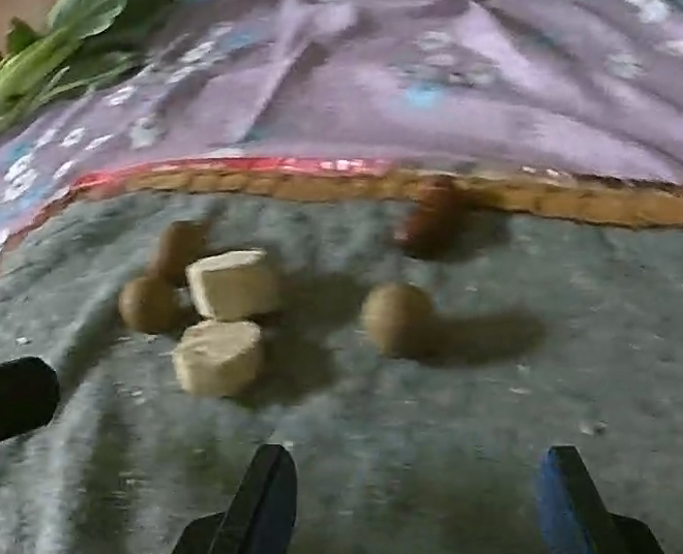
Pixel 674,89 is how far from the camera?
Answer:
10.2 in
Pixel 200,551 is less than 2 in from camera, true? Reply YES or NO.
Answer:
NO
What's the camera's distance to pixel 68,163?
Answer:
14.5 in
How far do you reckon pixel 322,395 is from pixel 200,551?
Answer:
4.3 in
From where this photo was taken, how far away is pixel 351,458?
Answer:
7.0 in
What's the depth of pixel 240,307 in this frame?
Answer:
8.3 in
What is the depth value of pixel 322,395?
Answer:
7.7 in
Please verify whether the lens is less than 6 in from pixel 463,366. Reply YES or NO.
Answer:
NO
